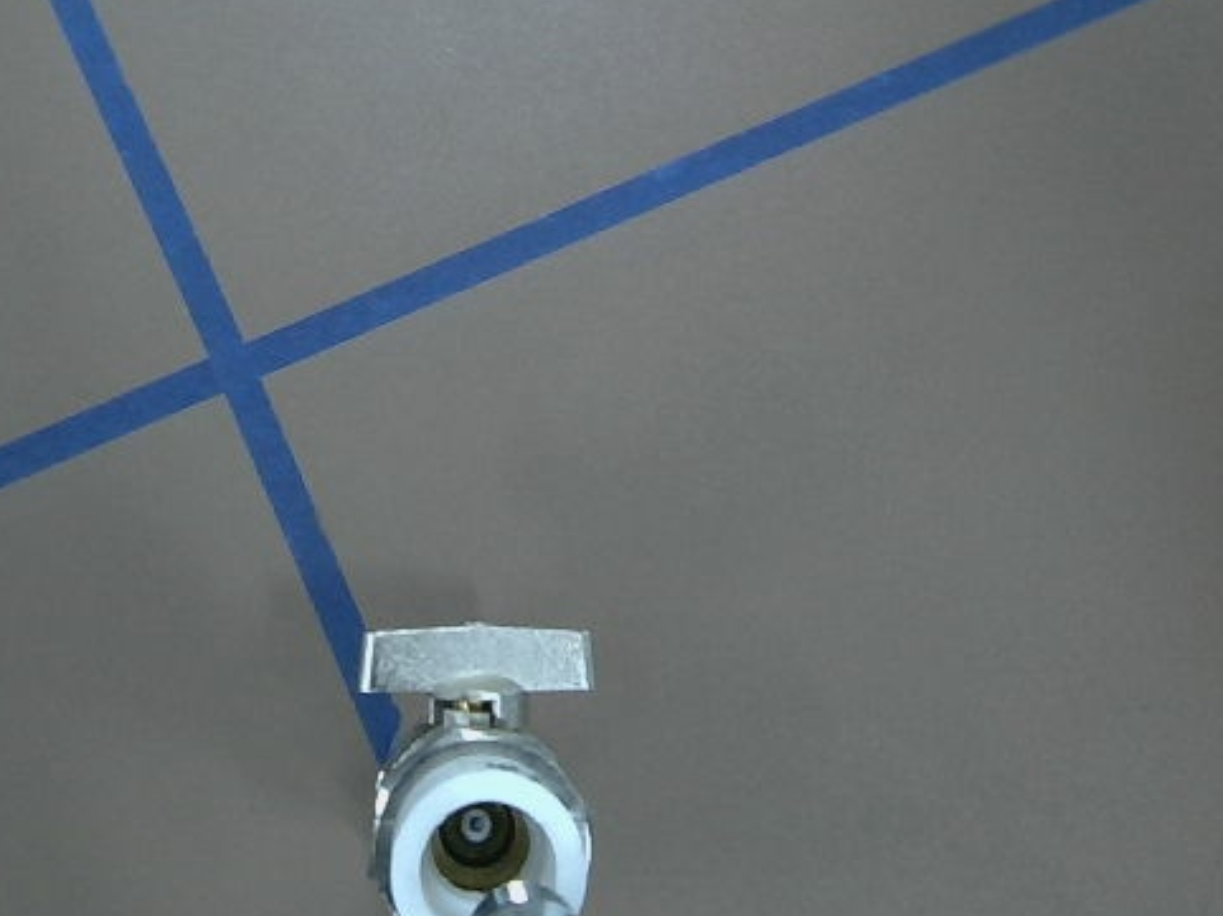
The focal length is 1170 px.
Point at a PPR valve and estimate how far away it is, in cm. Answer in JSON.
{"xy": [475, 808], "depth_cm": 22.8}
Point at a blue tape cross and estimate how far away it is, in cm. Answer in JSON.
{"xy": [234, 369], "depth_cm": 30.3}
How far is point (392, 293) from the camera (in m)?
0.306
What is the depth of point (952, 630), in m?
0.297
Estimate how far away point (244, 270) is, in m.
0.307
